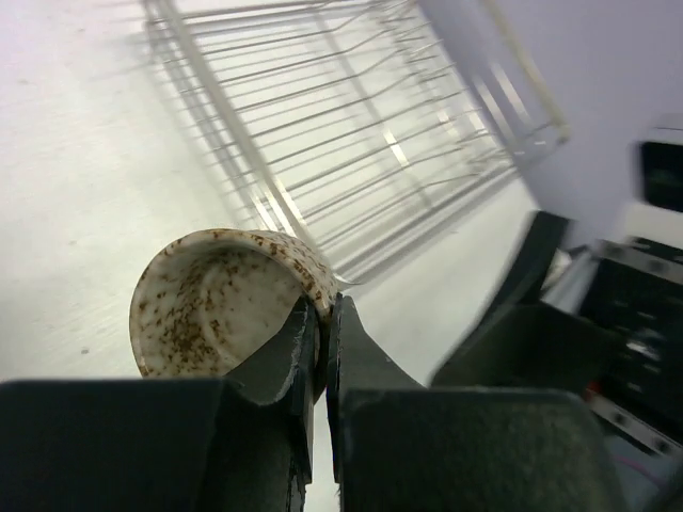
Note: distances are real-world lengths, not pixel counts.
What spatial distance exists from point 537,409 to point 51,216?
14.47 inches

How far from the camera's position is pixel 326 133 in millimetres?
462

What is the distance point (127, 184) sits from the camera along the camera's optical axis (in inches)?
13.55

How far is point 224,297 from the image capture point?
168 mm

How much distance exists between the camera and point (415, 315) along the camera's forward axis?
456 mm

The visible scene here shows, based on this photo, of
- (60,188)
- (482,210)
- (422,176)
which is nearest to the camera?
(60,188)

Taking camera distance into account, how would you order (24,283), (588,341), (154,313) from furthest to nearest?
(24,283)
(588,341)
(154,313)

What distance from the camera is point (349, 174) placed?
462 millimetres

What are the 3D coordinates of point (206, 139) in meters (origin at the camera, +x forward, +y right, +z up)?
(0.390, -0.134, 0.113)

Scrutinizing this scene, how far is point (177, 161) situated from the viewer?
0.37 meters

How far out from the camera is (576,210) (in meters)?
0.64

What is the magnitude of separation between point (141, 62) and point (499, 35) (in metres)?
0.49

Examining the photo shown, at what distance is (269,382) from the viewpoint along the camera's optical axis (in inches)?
3.36

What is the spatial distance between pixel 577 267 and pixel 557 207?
10.0cm

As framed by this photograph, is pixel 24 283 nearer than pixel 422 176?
Yes

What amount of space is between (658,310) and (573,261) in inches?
19.24

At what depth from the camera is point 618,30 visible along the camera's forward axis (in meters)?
0.51

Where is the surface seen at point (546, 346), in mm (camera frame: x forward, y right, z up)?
(228, 109, -48)

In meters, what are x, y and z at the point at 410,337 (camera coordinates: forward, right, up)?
(0.444, 0.066, -0.083)

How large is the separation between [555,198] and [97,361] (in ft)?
2.12

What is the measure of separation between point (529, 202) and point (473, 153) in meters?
0.12

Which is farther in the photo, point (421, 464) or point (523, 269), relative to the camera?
point (523, 269)
